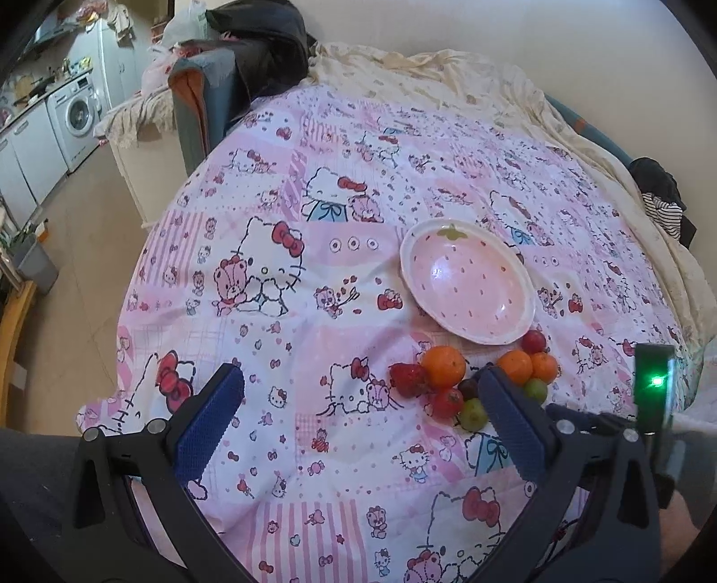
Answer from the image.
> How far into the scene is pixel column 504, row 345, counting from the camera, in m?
Around 0.294 metres.
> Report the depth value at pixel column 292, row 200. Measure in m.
I'd estimate 0.344 metres.
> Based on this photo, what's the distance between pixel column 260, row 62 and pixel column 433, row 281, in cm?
It comes to 82.3 centimetres.
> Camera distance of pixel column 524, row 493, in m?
Its depth is about 0.175 metres.
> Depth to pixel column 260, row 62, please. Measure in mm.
Somewhere near 588 millimetres.
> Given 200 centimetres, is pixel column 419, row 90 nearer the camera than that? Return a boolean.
true
